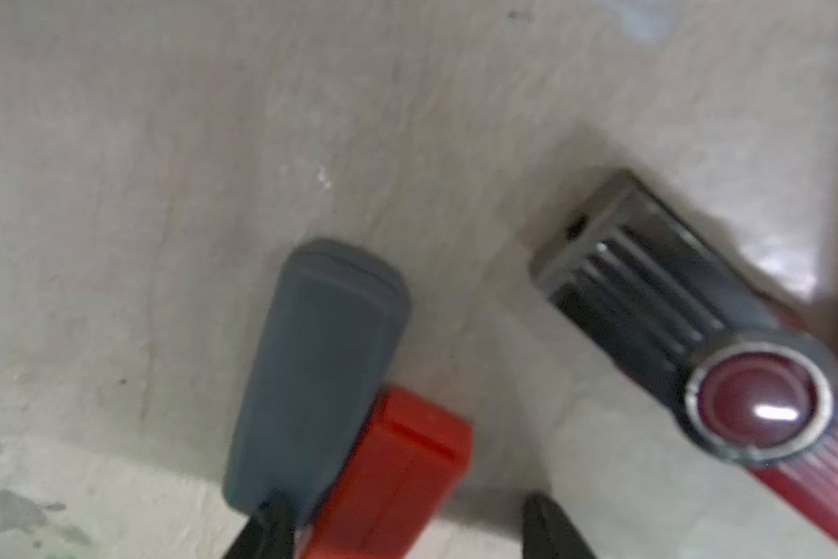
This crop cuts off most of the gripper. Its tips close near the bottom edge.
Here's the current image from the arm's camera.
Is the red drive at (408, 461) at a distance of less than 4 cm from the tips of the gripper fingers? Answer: yes
